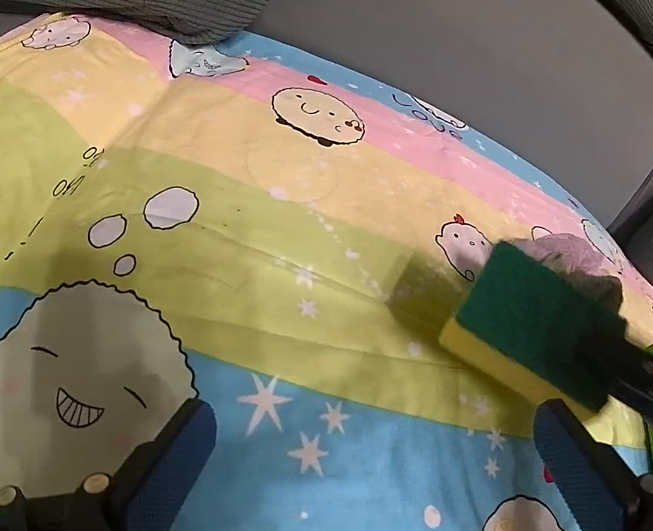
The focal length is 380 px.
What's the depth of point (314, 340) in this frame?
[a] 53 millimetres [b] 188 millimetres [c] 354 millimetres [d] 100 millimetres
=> [b] 188 millimetres
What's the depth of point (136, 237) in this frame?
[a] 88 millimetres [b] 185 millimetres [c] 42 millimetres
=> [b] 185 millimetres
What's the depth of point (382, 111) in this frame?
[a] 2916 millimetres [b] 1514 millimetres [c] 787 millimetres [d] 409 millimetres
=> [d] 409 millimetres
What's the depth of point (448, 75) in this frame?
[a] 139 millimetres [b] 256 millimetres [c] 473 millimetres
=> [c] 473 millimetres
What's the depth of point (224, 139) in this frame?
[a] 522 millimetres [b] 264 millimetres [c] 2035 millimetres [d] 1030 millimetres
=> [b] 264 millimetres
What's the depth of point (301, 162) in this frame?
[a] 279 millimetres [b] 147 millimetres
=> [a] 279 millimetres
